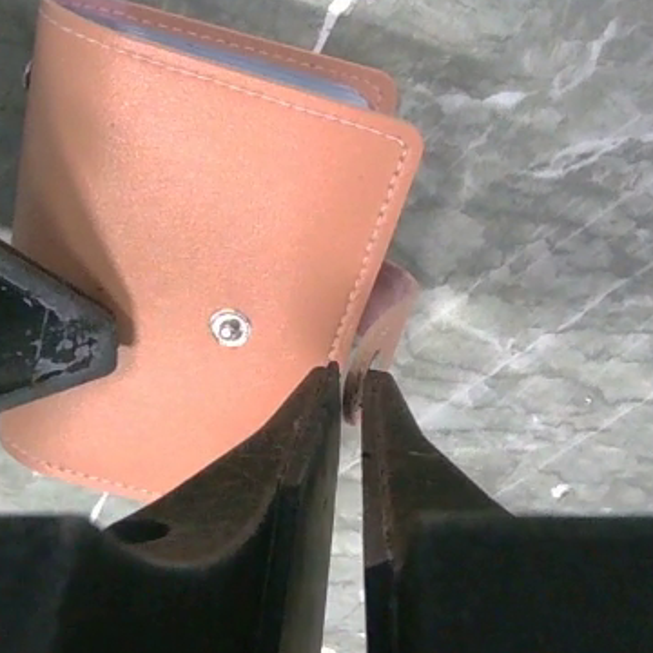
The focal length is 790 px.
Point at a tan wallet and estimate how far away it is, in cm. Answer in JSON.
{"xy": [222, 153], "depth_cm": 14.9}
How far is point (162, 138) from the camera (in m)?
0.15
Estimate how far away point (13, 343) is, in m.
0.14
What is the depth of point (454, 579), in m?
0.03
